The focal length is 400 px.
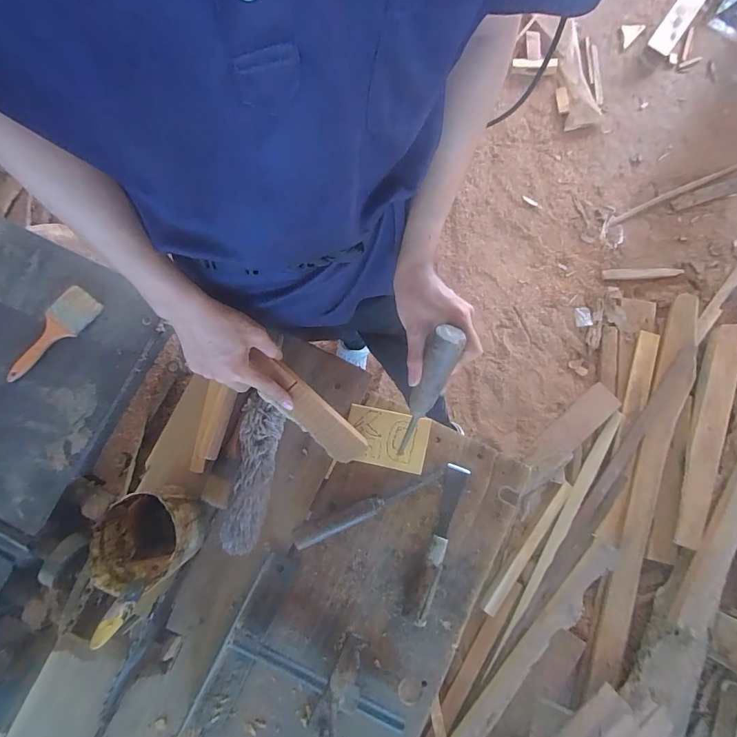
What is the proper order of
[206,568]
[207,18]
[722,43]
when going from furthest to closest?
[722,43] → [206,568] → [207,18]

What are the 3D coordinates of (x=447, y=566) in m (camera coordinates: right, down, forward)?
(0.117, 0.297, 0.604)

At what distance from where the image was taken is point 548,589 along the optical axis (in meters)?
1.353

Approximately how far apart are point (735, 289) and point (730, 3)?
1.278 metres

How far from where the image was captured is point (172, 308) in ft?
1.443

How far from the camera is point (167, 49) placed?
0.655 ft

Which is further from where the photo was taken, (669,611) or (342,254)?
(669,611)

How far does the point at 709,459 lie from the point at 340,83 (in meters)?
1.732

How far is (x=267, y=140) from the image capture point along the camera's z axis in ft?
0.849

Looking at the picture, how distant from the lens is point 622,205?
1669mm

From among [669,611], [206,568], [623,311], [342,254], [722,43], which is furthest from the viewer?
[722,43]

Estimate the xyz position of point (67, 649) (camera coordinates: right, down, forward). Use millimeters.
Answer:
(-438, 409, 573)

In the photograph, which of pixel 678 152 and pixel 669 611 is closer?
pixel 669 611

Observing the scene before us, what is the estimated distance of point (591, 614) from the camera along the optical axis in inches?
53.15

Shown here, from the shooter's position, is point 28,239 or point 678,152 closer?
point 28,239

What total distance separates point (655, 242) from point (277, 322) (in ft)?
5.702

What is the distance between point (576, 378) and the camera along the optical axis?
1520mm

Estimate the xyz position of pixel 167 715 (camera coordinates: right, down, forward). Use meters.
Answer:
(-0.287, 0.493, 0.562)

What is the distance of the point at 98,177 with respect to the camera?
0.388 meters

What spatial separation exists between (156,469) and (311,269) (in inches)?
15.98

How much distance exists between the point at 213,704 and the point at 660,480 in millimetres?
1515

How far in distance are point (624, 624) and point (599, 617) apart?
0.076 metres

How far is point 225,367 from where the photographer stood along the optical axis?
47.4cm
